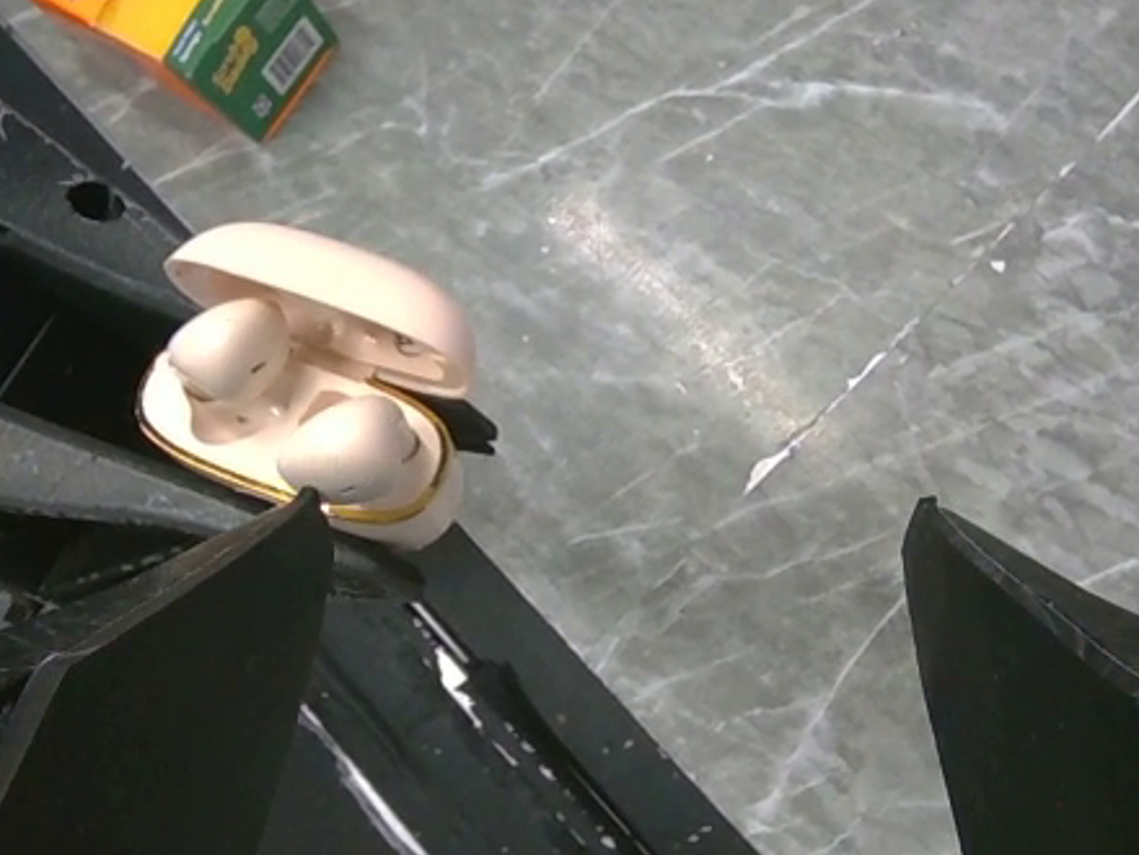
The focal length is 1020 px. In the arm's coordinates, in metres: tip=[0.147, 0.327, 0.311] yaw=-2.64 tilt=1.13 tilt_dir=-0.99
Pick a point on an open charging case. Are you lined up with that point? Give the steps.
Open charging case: pixel (319, 395)
Going straight down, the gripper lands at: (752, 616)
Error right in the picture ≈ -0.050 m
Error up in the picture ≈ 0.023 m
Picture right, in the arm's axes = (cos(yaw), sin(yaw)) = (cos(-2.64), sin(-2.64)) = (-0.877, -0.481)
Picture up, in the arm's axes = (-sin(yaw), cos(yaw)) = (0.481, -0.877)
Move = error right · picture right + error up · picture up = -0.050 · (-0.877, -0.481) + 0.023 · (0.481, -0.877) = (0.055, 0.004) m
Target = tip + move = (0.147, 0.327) + (0.055, 0.004) = (0.202, 0.331) m
Distance to move = √(0.055² + 0.004²) = 0.055 m
Lined up (within 0.02 m)? 0.055 ≥ 0.02, so no
